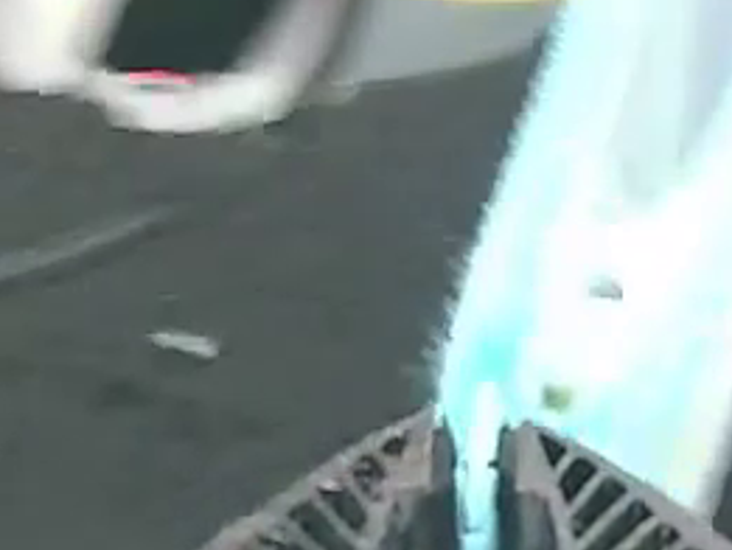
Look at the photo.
1. Tell me if the surface at <410, 124> is beyond 200 mm from the camera. True or false?
true
2. Tell me if the surface at <478, 26> is beyond 310 mm from the camera. True or false?
false
3. Tell me if the surface at <638, 528> is beyond 300 mm from the camera. True or false?
false
